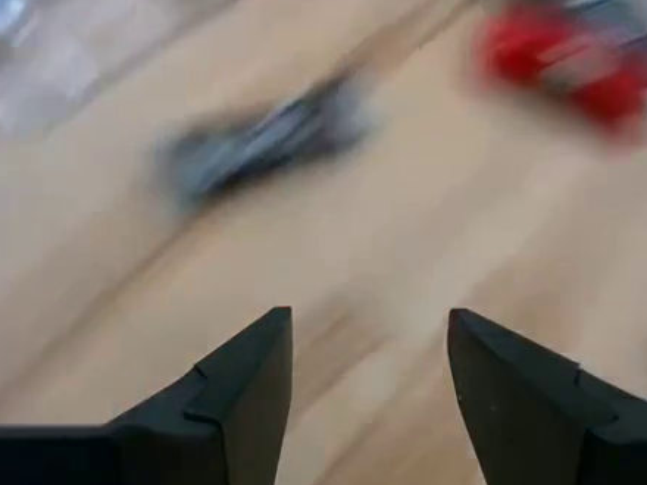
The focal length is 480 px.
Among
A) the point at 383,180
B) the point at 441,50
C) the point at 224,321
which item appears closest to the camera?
the point at 224,321

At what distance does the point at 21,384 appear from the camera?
0.162 m

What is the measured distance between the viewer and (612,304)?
0.196 metres

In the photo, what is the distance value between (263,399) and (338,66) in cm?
17.7

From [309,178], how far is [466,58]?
10.1 centimetres

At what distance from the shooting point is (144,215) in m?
0.185

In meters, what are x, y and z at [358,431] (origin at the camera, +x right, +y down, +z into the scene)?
(0.012, 0.068, 0.170)

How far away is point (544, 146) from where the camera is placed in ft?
0.712

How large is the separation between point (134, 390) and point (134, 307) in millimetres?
29

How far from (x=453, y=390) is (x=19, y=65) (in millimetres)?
219

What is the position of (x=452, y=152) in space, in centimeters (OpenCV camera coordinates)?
(5.7, -4.0, 21.0)

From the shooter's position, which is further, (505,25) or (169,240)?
(505,25)

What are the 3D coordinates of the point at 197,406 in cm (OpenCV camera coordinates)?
(-1.6, 2.2, 6.2)

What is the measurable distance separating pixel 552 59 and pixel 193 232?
0.568ft

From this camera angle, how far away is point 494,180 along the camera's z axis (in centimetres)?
20.8

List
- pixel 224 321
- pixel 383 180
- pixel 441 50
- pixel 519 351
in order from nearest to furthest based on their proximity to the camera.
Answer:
pixel 519 351, pixel 224 321, pixel 383 180, pixel 441 50

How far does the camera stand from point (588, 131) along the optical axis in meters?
0.222

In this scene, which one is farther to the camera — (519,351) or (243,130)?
(243,130)

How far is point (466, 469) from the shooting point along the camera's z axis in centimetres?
17.0

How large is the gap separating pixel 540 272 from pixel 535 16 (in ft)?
0.393

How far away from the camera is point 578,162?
0.216 m

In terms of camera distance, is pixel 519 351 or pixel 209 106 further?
pixel 209 106

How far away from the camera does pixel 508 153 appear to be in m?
0.213
